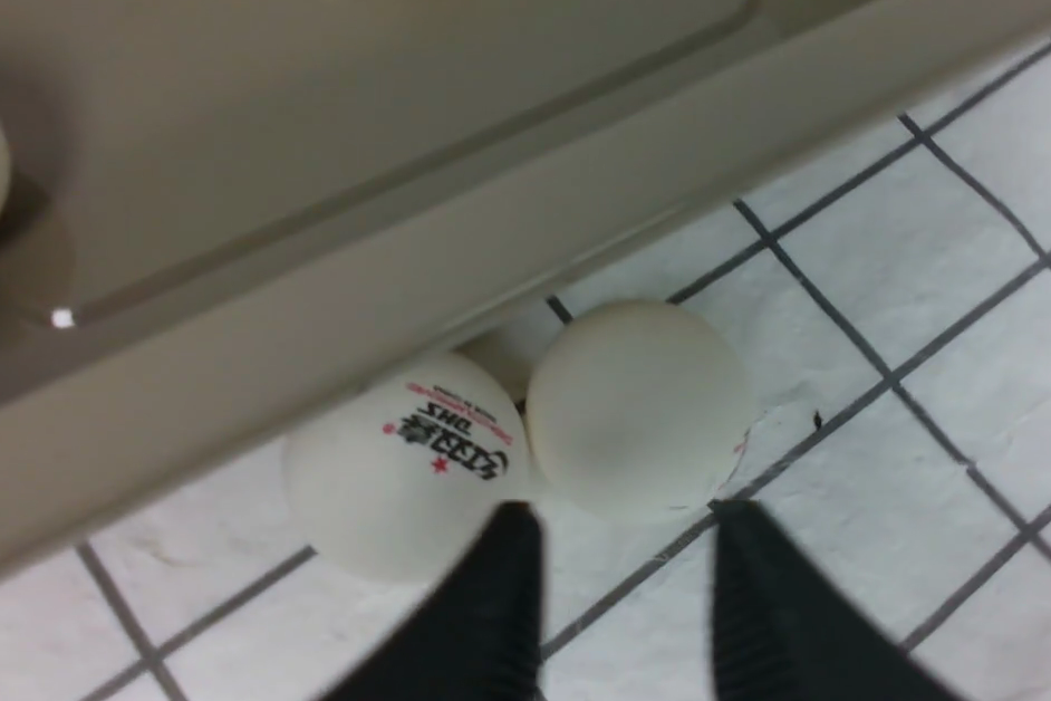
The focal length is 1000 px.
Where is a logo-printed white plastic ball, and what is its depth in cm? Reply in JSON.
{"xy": [406, 466], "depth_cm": 14.9}
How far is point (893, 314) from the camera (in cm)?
21.7
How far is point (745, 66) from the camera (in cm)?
12.5
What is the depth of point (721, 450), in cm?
16.8
